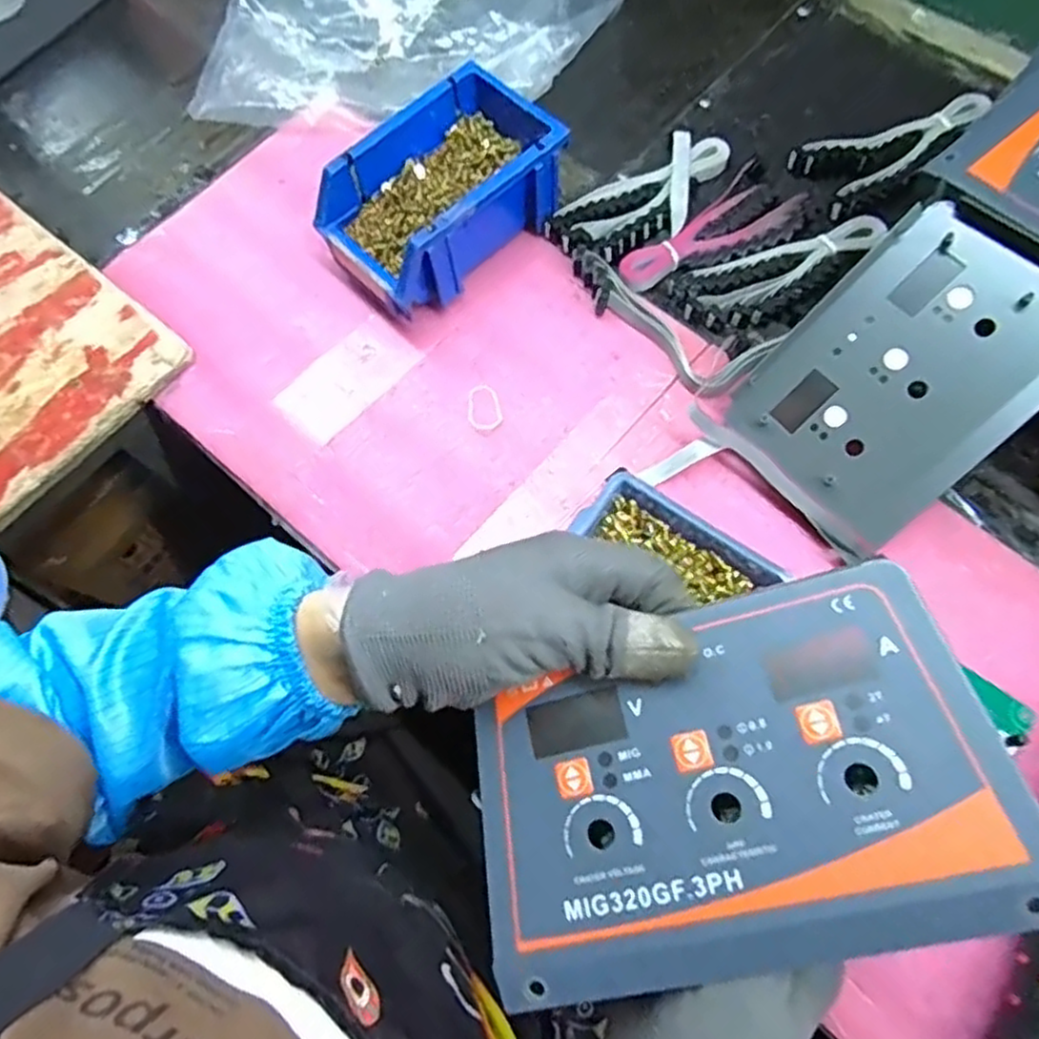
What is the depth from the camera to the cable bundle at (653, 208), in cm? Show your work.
Edge pixels: (565, 250), (727, 142)
Actual span across the line of sight ≈ 14.5 cm
Span in the image = √((727 − 565)² + (250 − 142)²) = 195 px
Focal length ≈ 710 px
Depth = focal length × actual span ÷ span in the image = 710 × 14.5 ÷ 195 = 52.8 cm
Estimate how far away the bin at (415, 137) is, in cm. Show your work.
Edge pixels: (346, 269), (540, 107)
Actual span across the line of sight ≈ 17.8 cm
Span in the image = √((540 − 346)² + (269 − 107)²) = 253 px
Depth = focal length × actual span ÷ span in the image = 710 × 17.8 ÷ 253 = 50.0 cm
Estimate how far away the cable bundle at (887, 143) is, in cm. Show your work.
Edge pixels: (816, 179), (982, 92)
Actual span across the line of sight ≈ 14.0 cm
Span in the image = √((982 − 816)² + (179 − 92)²) = 187 px
Depth = focal length × actual span ÷ span in the image = 710 × 14.0 ÷ 187 = 53.2 cm
